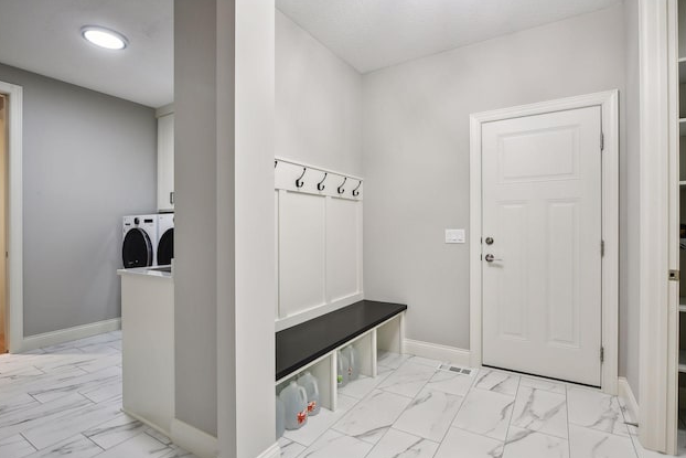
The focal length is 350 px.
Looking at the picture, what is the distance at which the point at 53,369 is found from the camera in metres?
2.81

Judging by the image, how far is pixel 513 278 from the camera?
264 cm

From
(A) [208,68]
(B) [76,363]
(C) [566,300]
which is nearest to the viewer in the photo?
(A) [208,68]

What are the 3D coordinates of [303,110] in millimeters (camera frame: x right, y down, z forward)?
(-297, -899, 2649)

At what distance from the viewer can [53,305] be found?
3453 millimetres

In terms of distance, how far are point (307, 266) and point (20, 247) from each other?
277 centimetres

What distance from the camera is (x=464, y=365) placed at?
109 inches

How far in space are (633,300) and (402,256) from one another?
5.30 ft

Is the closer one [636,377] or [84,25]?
[636,377]

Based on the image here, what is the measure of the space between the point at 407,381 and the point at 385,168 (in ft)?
5.91

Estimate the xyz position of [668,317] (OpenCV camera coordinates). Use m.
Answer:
(1.57, 0.43, 1.66)

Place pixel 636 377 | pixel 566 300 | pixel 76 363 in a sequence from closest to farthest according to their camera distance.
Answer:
pixel 636 377
pixel 566 300
pixel 76 363

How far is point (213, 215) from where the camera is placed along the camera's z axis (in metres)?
1.57

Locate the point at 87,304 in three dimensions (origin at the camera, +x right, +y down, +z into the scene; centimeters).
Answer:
(-273, 80, 372)

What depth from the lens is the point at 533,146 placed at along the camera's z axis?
2563 millimetres

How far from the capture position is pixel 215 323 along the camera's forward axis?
1568 mm

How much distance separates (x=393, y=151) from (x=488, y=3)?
1263 millimetres

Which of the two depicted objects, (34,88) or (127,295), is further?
(34,88)

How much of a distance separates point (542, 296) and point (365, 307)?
136cm

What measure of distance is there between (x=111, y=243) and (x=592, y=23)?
4.87 m

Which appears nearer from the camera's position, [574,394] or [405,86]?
[574,394]

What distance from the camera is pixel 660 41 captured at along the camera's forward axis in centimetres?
170

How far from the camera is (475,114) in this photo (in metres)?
2.75
